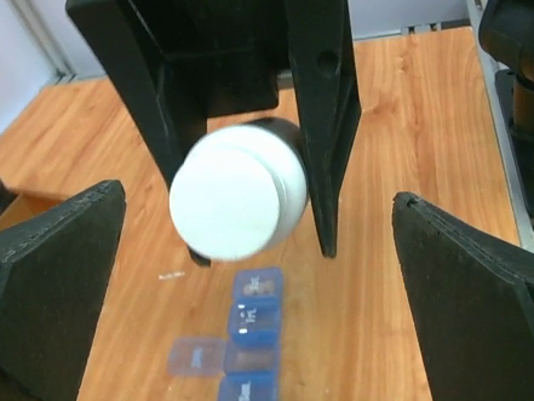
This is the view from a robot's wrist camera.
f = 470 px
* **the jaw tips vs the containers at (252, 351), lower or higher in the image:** higher
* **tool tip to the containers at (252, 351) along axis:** 2 cm
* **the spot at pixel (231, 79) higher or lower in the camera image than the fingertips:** higher
